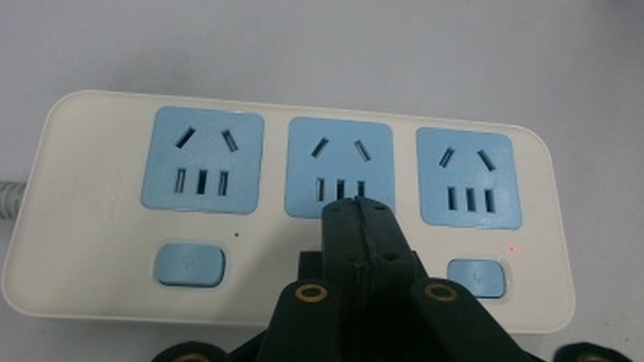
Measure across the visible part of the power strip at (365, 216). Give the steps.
Real size ≈ 16.5 cm
Endpoints: (23, 202), (561, 225)
Size in the image = √((561 − 23)² + (225 − 202)²) = 538 px
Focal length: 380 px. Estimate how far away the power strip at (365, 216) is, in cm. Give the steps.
Depth = focal length × real size / size in the image = 380 × 16.5 / 538 = 11.7 cm
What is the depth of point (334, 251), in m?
0.08
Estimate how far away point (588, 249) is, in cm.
15.4
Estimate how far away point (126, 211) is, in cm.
11.2
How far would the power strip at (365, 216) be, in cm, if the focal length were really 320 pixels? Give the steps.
Depth = focal length × real size / size in the image = 320 × 16.5 / 538 = 9.8 cm
